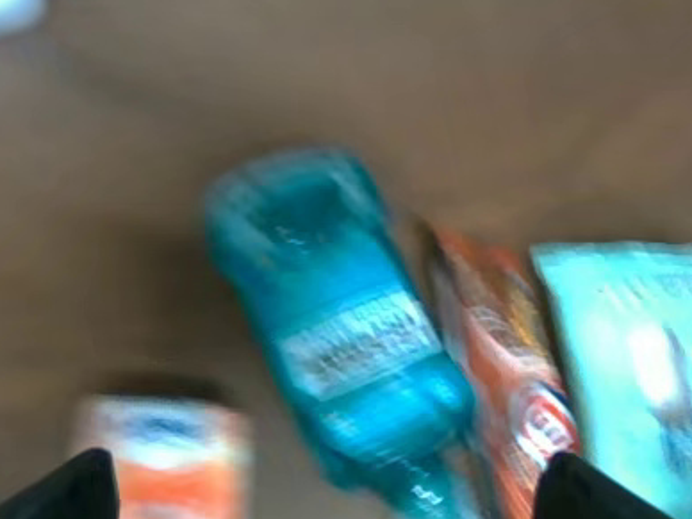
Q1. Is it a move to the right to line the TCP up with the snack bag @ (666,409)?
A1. yes

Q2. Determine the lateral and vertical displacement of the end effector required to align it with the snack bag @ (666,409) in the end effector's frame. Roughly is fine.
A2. 14 centimeters right, 8 centimeters down

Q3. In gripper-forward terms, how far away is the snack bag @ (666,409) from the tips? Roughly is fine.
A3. 12 centimeters

